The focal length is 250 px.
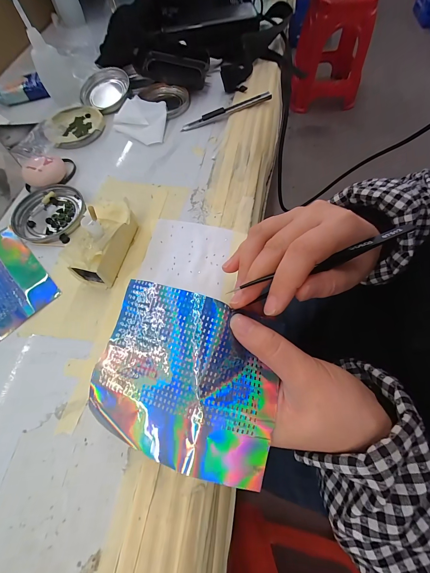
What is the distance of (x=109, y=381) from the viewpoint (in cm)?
16.6

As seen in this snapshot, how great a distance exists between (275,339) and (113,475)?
153 millimetres

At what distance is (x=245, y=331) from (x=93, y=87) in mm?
464

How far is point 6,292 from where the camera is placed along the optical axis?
0.801 ft

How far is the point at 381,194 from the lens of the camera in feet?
0.688

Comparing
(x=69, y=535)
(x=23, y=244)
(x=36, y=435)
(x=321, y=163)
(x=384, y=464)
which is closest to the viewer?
(x=384, y=464)

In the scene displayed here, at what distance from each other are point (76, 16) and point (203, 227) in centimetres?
62.4

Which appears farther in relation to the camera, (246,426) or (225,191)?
(225,191)

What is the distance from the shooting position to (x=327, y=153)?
5.204 ft

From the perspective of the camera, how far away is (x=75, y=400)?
201mm

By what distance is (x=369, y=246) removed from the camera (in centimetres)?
16.3

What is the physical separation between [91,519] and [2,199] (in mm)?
338

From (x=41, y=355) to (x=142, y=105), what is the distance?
1.155ft

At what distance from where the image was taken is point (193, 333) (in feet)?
0.522

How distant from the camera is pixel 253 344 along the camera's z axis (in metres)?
0.155

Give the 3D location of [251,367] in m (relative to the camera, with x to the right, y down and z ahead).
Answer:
(0.024, 0.054, 0.165)

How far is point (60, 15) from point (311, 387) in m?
0.828

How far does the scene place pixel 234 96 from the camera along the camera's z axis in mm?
359

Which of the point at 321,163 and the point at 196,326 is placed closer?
the point at 196,326

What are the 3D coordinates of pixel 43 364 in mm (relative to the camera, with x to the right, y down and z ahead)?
(-149, 68, 216)

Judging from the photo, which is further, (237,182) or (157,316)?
(237,182)

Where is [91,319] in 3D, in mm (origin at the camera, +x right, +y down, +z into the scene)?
(-115, 31, 231)

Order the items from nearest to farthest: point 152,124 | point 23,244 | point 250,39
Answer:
point 23,244 → point 152,124 → point 250,39
